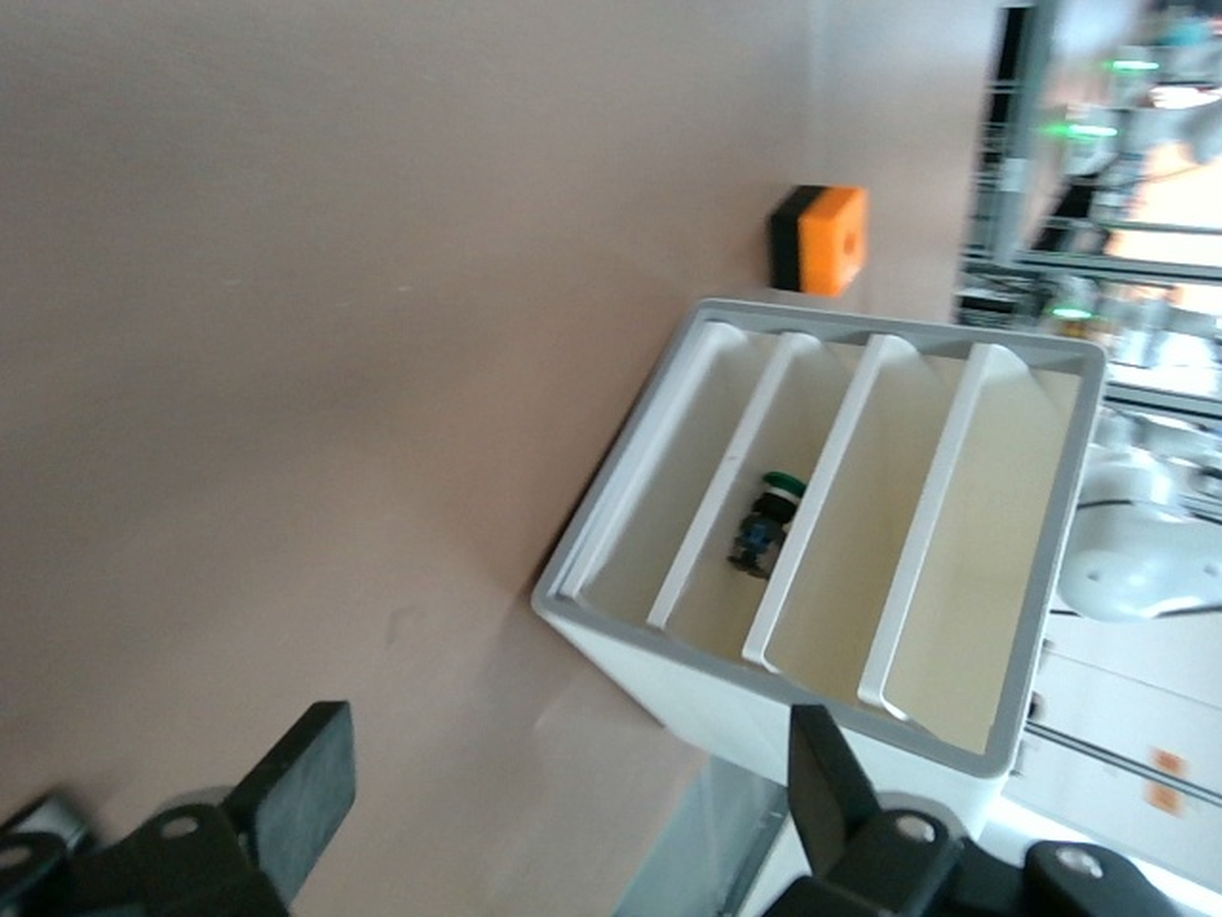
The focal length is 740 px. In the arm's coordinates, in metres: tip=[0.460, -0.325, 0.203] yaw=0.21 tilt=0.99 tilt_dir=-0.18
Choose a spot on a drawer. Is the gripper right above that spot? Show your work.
Drawer: at (736, 497)
Going straight down, the gripper lands at: (128, 509)
Error right in the picture ≈ 0.339 m
Error up in the picture ≈ -0.110 m
Picture right, in the arm's axes = (cos(yaw), sin(yaw)) = (cos(0.21), sin(0.21)) = (0.978, 0.208)
Picture up, in the arm's axes = (-sin(yaw), cos(yaw)) = (-0.208, 0.978)
Move = error right · picture right + error up · picture up = 0.339 · (0.978, 0.208) + (-0.110) · (-0.208, 0.978) = (0.354, -0.037) m
Goal = tip + move = (0.460, -0.325) + (0.354, -0.037) = (0.814, -0.362) m
Length of the move = √(0.354² + (-0.037)²) = 0.356 m
Lined up (within 0.02 m)? 0.356 ≥ 0.02, so no
